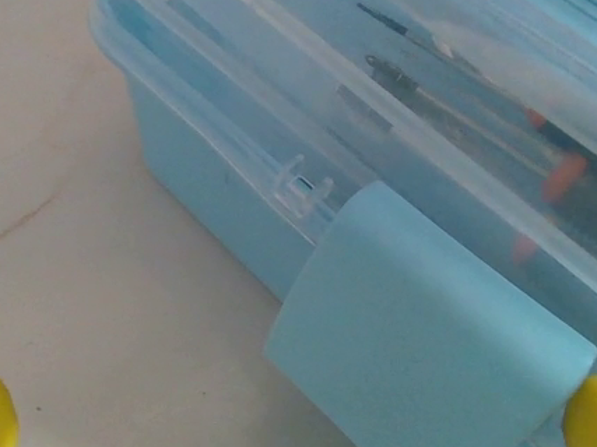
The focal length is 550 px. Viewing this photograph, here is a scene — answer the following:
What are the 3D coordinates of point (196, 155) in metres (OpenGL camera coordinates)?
(-0.030, 0.020, -0.162)

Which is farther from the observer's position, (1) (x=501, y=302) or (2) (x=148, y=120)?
(2) (x=148, y=120)

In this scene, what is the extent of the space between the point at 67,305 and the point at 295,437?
0.08 m

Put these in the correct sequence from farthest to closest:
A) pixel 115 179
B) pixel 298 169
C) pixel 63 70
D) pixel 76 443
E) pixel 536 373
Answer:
pixel 63 70, pixel 115 179, pixel 76 443, pixel 298 169, pixel 536 373

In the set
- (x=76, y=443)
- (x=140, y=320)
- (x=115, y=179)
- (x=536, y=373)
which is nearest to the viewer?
(x=536, y=373)

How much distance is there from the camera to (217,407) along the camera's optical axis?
0.17 meters

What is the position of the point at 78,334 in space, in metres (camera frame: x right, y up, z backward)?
(-0.070, -0.035, -0.174)

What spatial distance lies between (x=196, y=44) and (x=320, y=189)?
5.2cm

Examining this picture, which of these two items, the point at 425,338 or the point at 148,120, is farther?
the point at 148,120

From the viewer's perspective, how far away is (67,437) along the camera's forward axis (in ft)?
0.52

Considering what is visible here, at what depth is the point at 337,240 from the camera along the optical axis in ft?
0.35

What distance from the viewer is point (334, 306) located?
0.367 ft

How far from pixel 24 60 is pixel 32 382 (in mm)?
139

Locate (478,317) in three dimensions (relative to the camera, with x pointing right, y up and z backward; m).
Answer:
(0.031, -0.016, -0.097)

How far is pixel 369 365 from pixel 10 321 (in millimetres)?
123

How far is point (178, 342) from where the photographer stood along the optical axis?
0.18 meters

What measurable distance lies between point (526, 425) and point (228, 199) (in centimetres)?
10.0

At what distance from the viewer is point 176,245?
0.640 ft

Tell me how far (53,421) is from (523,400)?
0.13 metres

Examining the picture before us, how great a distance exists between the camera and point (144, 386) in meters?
0.17

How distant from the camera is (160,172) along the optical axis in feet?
0.65

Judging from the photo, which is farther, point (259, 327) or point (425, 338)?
point (259, 327)

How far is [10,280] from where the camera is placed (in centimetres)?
18.0
